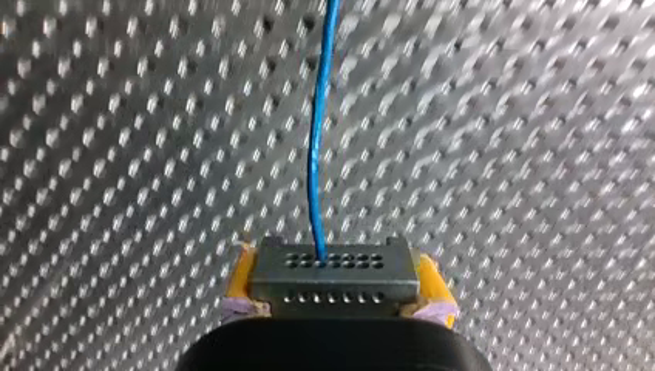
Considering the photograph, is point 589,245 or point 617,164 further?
point 589,245

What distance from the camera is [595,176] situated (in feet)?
0.863

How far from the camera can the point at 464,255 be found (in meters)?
0.297

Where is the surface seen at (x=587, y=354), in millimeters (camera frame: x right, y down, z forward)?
(195, 118, 353)

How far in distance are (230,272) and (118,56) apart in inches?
5.85

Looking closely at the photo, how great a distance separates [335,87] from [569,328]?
9.75 inches

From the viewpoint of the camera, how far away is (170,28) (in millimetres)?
220

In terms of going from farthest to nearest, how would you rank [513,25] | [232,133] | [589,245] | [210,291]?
[210,291]
[589,245]
[232,133]
[513,25]

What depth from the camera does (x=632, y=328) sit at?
0.336 metres

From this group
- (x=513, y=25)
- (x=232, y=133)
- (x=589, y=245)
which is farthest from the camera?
(x=589, y=245)

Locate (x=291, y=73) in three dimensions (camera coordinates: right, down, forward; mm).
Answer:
(-19, -62, 231)

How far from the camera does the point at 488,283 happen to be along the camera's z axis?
312 millimetres

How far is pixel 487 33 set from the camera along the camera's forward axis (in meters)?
0.219

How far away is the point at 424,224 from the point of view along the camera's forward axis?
284mm

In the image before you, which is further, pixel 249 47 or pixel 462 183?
pixel 462 183

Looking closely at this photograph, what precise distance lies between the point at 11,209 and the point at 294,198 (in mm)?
171

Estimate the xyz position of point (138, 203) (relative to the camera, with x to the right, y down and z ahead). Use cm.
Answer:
(-11.4, 0.3, 27.8)

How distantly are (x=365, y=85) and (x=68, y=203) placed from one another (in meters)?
0.188

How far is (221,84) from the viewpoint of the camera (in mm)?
235

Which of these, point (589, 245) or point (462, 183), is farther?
point (589, 245)

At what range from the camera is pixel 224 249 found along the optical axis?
0.297 metres

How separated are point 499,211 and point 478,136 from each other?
0.176 ft

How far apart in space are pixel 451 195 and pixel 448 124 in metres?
0.046
